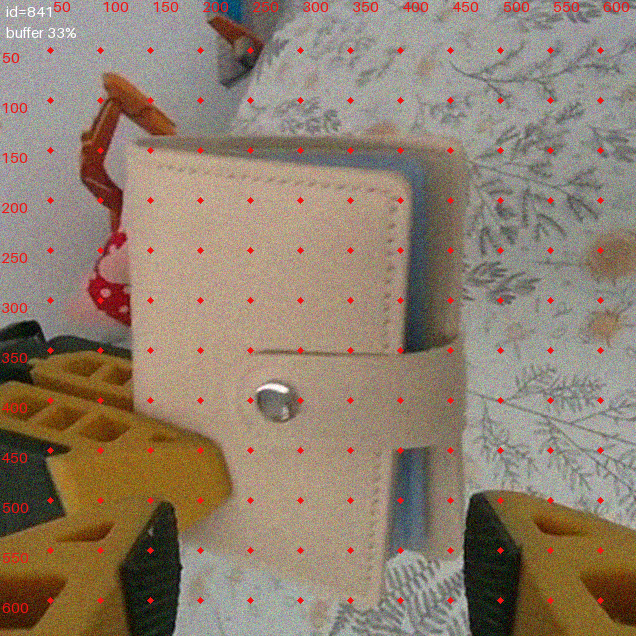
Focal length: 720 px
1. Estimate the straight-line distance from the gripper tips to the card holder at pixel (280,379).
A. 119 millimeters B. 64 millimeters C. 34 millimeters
B
